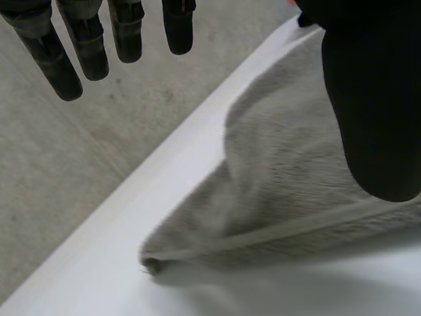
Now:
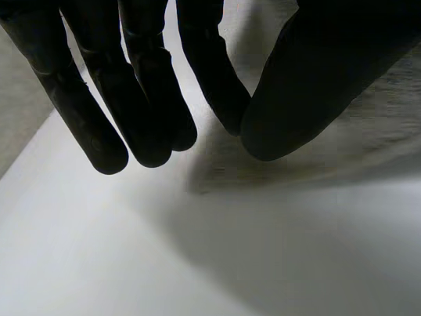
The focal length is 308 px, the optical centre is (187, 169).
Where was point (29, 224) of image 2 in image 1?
[79, 280]
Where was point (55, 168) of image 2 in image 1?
[108, 236]
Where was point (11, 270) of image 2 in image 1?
out of view
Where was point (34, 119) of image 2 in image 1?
[99, 196]
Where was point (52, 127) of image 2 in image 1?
[112, 203]
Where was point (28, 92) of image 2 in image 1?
[98, 174]
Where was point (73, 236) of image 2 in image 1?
[114, 289]
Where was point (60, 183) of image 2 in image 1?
[111, 248]
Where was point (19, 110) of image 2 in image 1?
[88, 187]
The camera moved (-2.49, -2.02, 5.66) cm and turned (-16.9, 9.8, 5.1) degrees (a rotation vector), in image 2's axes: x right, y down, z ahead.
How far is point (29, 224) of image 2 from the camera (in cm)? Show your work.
Same point in image 1: (79, 280)
Lens distortion: small
Corrected for the turn = (79, 280) rotated by (16.9, -9.8, -5.1) degrees = (32, 200)
Disparity in y = 200 − 224 = -24 px
Pixels from centre = 200 − 169 = 31 px
Depth = (focal length × move down − pixels from centre × move ahead) ÷ disparity = (308 × (-2.02) − 31 × 5.66) ÷ (-24) = (-622.16 − 175.46) ÷ (-24) = -797.62 ÷ (-24) = 33.2 cm
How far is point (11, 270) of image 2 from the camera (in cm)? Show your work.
Same point in image 1: out of view, so can't triangulate
Depth ≈ 29.9 cm
